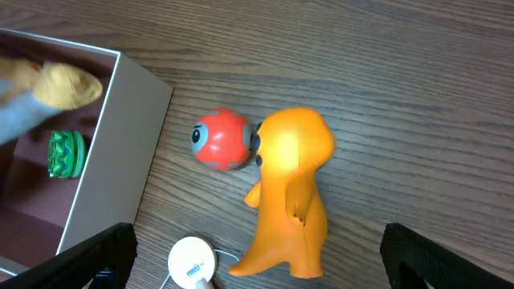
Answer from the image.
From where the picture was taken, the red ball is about 0.225 m away.
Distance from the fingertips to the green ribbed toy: 0.266 m.
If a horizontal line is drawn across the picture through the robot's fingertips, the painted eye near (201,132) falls above it.
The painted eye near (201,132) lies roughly 0.147 m from the fingertips.
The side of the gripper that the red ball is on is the left.
